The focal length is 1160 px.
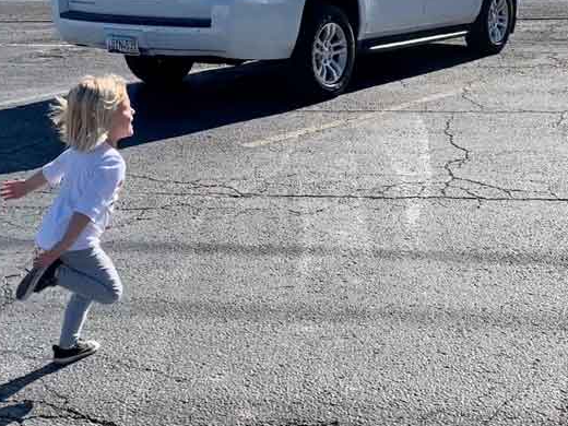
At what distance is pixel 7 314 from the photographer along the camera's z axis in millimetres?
5220

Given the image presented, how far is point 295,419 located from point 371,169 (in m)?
3.73

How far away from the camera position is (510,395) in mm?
4306

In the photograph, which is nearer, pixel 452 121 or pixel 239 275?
pixel 239 275

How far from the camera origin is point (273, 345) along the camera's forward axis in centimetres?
482

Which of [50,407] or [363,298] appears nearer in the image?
[50,407]

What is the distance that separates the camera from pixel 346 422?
412cm

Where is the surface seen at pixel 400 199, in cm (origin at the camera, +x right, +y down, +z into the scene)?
(70, -8, 699)

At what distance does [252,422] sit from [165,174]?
3741 millimetres

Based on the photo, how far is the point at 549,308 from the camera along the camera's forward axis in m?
5.17

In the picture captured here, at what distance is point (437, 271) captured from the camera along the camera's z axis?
5.71 m

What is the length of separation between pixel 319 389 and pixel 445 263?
1632mm

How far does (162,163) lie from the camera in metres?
7.97

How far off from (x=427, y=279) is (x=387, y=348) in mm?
911

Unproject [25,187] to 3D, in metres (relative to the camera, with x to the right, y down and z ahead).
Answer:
(-0.99, -0.10, 4.45)

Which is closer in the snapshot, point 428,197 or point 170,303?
point 170,303

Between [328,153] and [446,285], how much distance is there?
280 cm

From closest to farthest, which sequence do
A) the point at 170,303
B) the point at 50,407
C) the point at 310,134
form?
1. the point at 50,407
2. the point at 170,303
3. the point at 310,134

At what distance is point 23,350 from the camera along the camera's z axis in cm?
481

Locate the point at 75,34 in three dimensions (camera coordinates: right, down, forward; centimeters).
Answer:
(-173, -149, 967)

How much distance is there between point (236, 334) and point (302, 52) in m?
5.16

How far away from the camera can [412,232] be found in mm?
6355

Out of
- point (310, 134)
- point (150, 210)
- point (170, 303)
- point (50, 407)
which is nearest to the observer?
point (50, 407)
